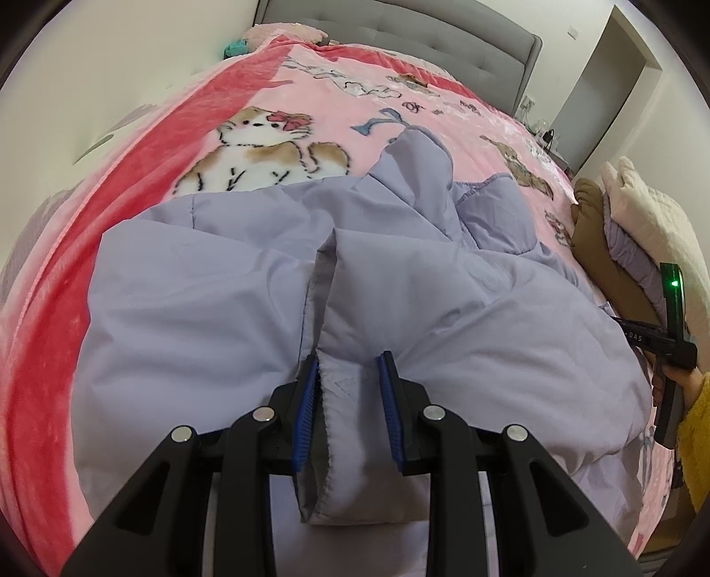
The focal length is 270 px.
The straight-line distance between the surface at (243, 488) and the surface at (495, 409) is 111 mm.
The distance from the camera to the surface at (495, 409) is 110 mm.
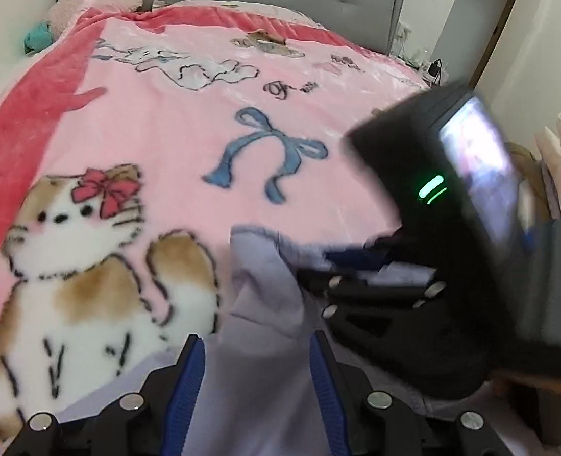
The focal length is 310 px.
The straight-line distance between the surface at (368, 260) and the surface at (184, 178) is 196 mm.
The distance from the camera to the surface at (297, 147) is 381 mm.
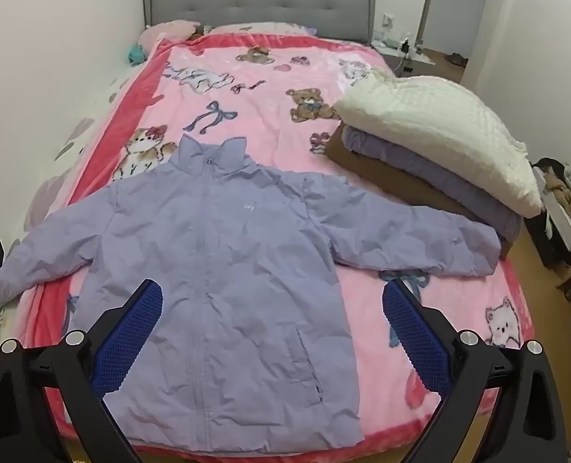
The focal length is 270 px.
The straight-line distance between the surface at (314, 339) and the surface at (194, 422) is 247 mm.
The distance from the camera to the surface at (412, 264) is 542 mm.
